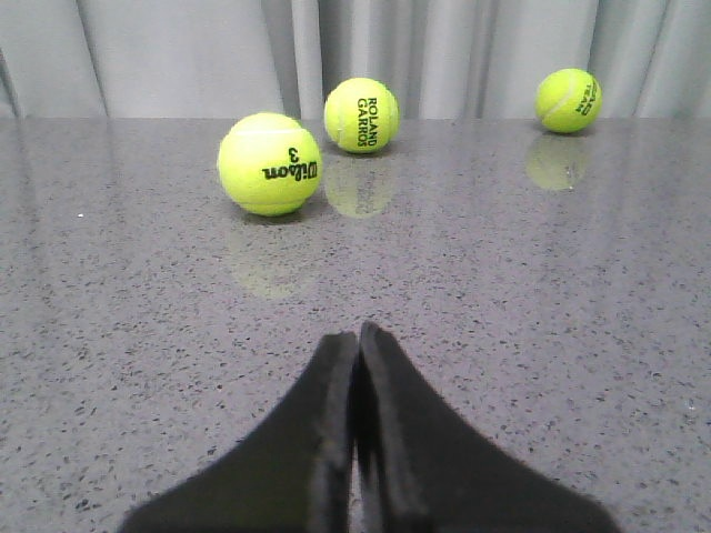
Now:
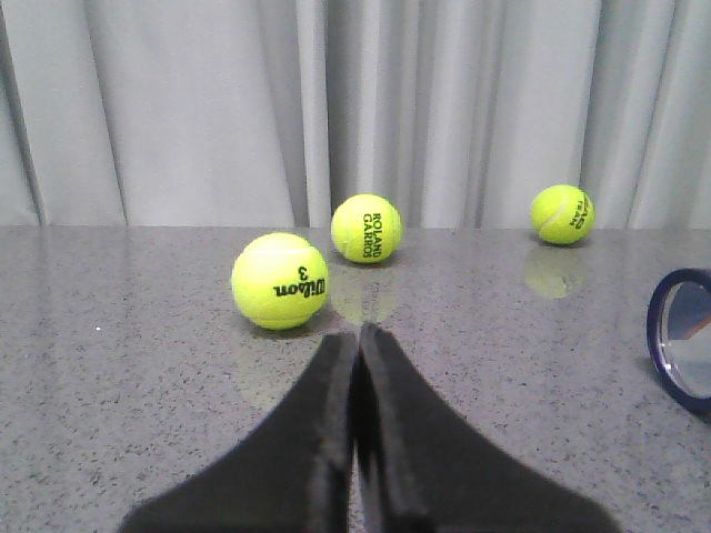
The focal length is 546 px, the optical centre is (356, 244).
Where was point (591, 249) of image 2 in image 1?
[596, 137]
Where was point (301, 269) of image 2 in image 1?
[291, 150]
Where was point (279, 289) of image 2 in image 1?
[268, 171]
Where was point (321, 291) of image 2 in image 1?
[313, 175]
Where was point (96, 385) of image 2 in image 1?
[80, 268]
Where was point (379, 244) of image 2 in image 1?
[374, 132]
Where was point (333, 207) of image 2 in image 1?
[326, 94]
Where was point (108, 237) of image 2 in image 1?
[88, 128]
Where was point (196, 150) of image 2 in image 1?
[175, 32]
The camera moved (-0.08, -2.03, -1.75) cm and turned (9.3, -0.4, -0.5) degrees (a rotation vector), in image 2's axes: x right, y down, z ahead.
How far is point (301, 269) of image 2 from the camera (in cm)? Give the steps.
Match in image 1: (291, 150)
Lens distortion: small
Without the rotation = (291, 150) rotated by (-9.3, 0.4, 0.5) degrees = (296, 239)
Parallax in y = 239 − 269 = -30 px
Pixels from centre = 239 − 244 = -5 px
Depth = (focal length × move down − pixels from centre × move ahead) ÷ parallax = (546 × (-2.03) − (-5) × (-1.75)) ÷ (-30) = (-1108.38 − 8.75) ÷ (-30) = -1117.13 ÷ (-30) = 37.2 cm
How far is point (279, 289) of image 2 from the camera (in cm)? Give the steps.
Match in image 1: (268, 171)
Lens distortion: small
Without the rotation = (268, 171) rotated by (-9.3, 0.4, 0.5) degrees = (273, 259)
Parallax in y = 259 − 289 = -30 px
Pixels from centre = 259 − 244 = 15 px
Depth = (focal length × move down − pixels from centre × move ahead) ÷ parallax = (546 × (-2.03) − 15 × (-1.75)) ÷ (-30) = (-1108.38 − (-26.25)) ÷ (-30) = -1082.13 ÷ (-30) = 36.1 cm
